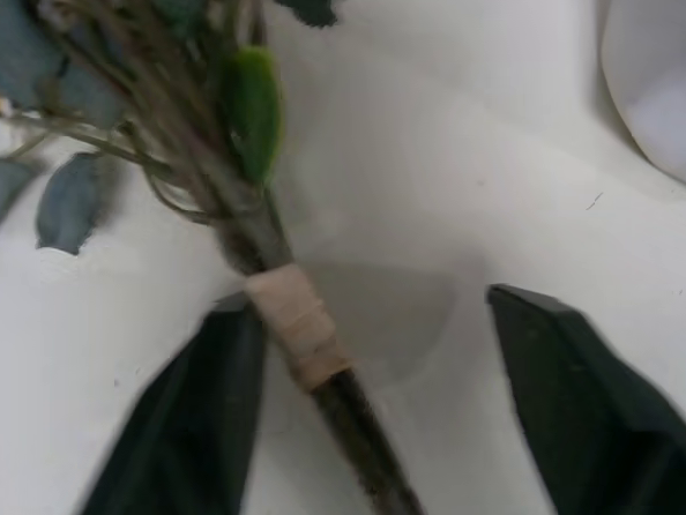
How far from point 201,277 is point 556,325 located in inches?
3.14

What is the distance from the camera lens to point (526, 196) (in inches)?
5.17

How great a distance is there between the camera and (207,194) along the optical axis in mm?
100

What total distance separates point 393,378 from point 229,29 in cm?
9.0

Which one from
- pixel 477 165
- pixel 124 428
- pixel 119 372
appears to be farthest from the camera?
pixel 477 165

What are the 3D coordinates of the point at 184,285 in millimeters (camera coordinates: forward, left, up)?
(112, 39, -7)

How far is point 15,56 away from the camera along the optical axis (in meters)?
0.093

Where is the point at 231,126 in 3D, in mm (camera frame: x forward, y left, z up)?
(101, 25, 29)

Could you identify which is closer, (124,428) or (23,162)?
(124,428)

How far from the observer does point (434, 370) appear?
0.380ft

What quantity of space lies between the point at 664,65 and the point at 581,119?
0.089ft

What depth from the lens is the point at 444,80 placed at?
0.133 m

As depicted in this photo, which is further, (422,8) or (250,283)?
(422,8)

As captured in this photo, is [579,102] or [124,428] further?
[579,102]

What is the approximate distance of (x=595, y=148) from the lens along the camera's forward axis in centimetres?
13.6

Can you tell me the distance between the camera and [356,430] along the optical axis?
9.6 centimetres

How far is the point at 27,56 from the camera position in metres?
0.094

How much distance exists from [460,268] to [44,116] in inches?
4.34

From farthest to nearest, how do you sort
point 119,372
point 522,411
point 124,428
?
point 119,372 > point 522,411 > point 124,428

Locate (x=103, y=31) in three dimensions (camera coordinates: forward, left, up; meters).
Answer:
(0.093, 0.050, 0.047)

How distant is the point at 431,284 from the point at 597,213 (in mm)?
56

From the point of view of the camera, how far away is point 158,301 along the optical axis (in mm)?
111
